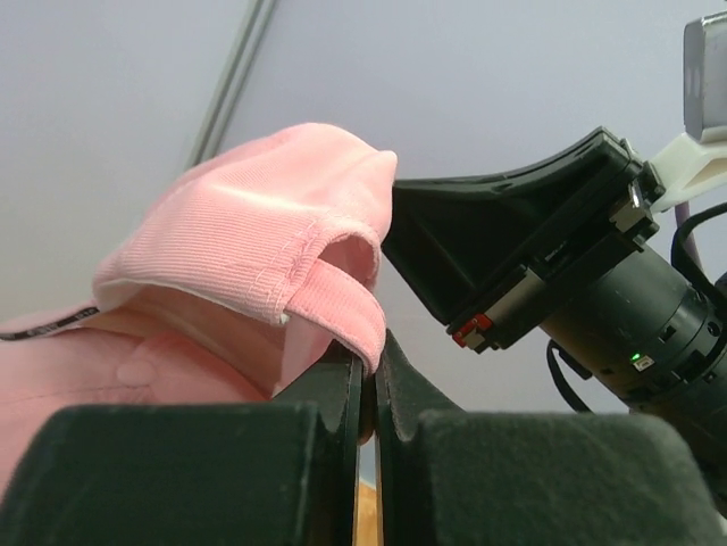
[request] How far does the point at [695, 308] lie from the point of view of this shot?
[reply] 6.8 inches
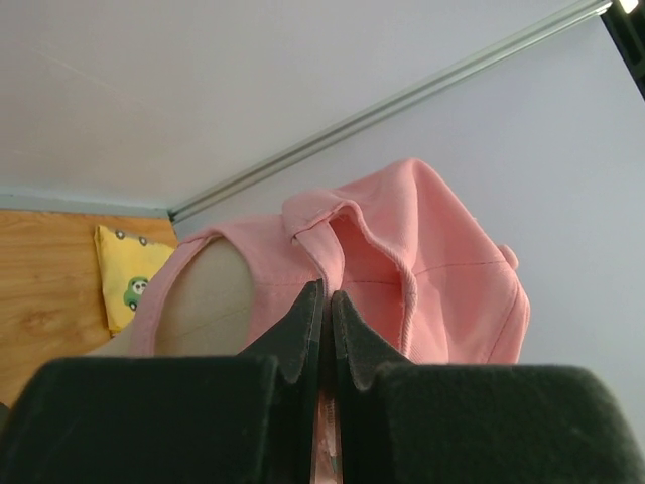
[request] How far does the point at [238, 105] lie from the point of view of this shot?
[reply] 22.3 inches
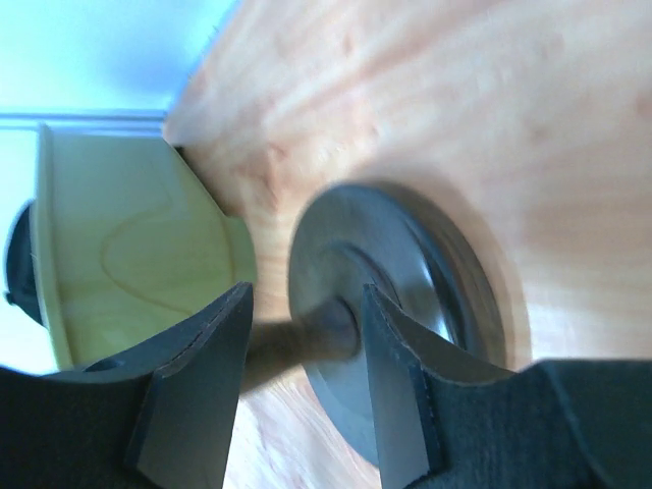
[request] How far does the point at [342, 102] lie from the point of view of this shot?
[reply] 9.0 inches
